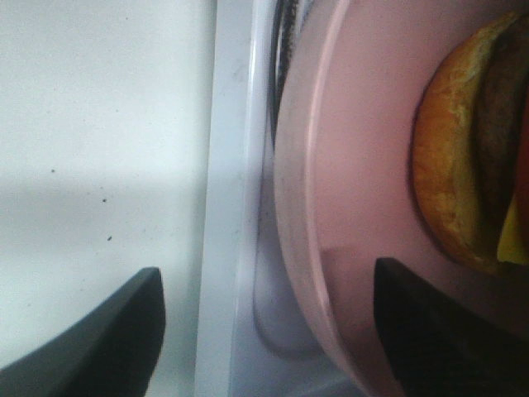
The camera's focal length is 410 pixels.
1. wrist view, how much up or down to line the jaws with the burger seen at (450, 149)?
up: 2.6 cm
2. Teleop check — nudging the hand 2.8 cm forward, would it still be short of the burger seen at (450, 149)?
yes
3. remaining end effector advance to the pink plate seen at (364, 124)?
5.7 cm
4. Say the move that gets the fingers lined up with the pink plate seen at (364, 124).
right: 4.0 cm and up: 3.6 cm
5. Relative to my gripper, is the burger seen at (450, 149) on the left or the right?
right
